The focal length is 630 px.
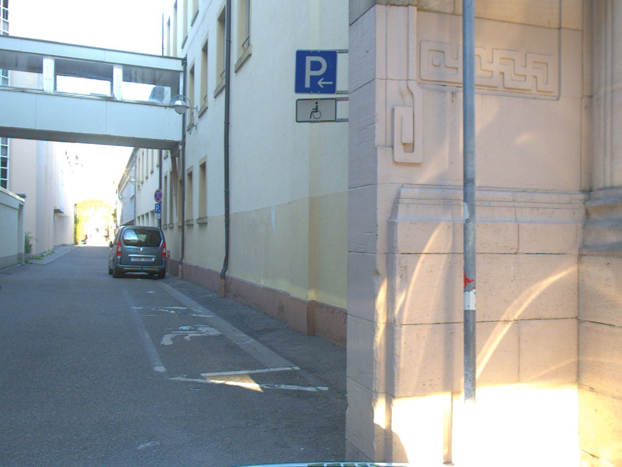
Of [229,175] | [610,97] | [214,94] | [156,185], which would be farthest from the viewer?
[156,185]

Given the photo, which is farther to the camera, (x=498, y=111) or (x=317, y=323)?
(x=317, y=323)

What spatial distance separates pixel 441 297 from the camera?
3266 millimetres

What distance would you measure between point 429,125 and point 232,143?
10.8 metres

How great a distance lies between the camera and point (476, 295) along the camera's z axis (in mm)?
3031

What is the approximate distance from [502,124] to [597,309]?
3.65 feet

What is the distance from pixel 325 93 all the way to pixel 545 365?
3.53m

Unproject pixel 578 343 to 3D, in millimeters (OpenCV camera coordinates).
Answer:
(1514, 593, 3530)

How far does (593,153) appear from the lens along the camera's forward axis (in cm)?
369

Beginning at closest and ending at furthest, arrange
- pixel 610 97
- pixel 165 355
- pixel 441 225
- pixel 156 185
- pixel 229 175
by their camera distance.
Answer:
pixel 441 225 → pixel 610 97 → pixel 165 355 → pixel 229 175 → pixel 156 185

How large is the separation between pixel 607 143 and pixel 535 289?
0.92 m

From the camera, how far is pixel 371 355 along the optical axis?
339 centimetres

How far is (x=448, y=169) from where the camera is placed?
11.0ft

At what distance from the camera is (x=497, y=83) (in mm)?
3536

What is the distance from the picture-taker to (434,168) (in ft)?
11.0

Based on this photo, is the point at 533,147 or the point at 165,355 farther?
the point at 165,355

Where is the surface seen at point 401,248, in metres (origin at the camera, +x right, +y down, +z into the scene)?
(0.46, 0.07, 3.20)

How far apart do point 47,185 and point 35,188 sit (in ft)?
31.7

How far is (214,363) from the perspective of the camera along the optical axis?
6402mm

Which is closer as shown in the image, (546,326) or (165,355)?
(546,326)

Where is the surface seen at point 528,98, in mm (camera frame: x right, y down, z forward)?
(1232, -728, 3533)

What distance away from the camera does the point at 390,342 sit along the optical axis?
10.7ft

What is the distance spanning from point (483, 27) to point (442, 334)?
165cm
